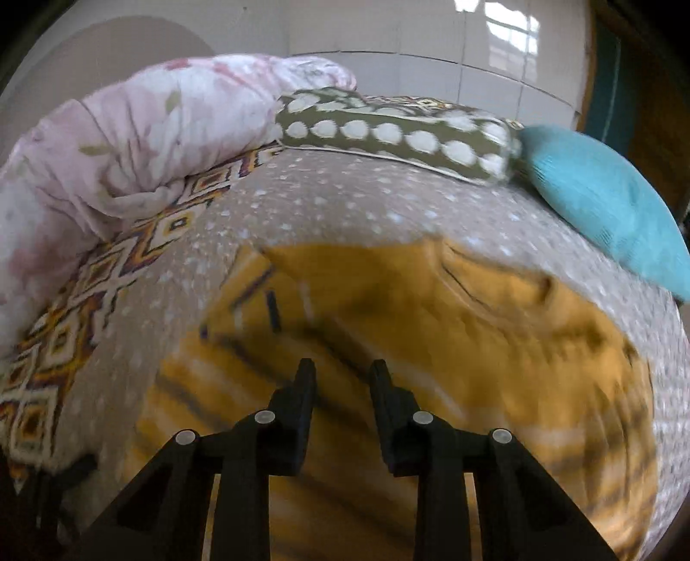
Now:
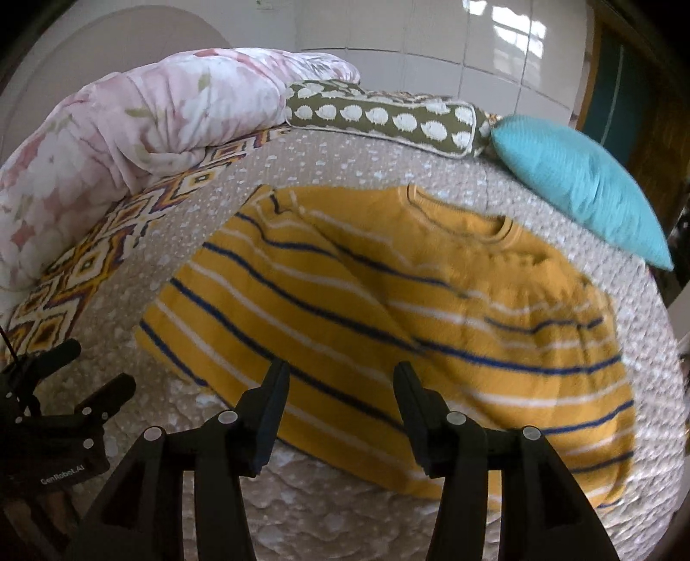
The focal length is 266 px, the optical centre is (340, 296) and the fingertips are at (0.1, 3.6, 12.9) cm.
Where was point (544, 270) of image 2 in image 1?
[602, 360]
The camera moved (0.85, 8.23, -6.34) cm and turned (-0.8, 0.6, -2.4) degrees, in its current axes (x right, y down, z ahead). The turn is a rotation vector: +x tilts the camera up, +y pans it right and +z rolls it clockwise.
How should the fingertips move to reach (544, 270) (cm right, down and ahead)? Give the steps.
Same point in image 1: (602, 360)
Lens distortion: too large to triangulate
Estimated depth ≈ 20.0 cm
Right of the camera ≈ 19.8 cm
Down from the camera ≈ -2.5 cm
From the fingertips = (right, down, depth) − fingertips = (19.8, -2.5, 20.0) − (0.1, 3.6, 12.9) = (19.7, -6.1, 7.1) cm
Between the fingers? no
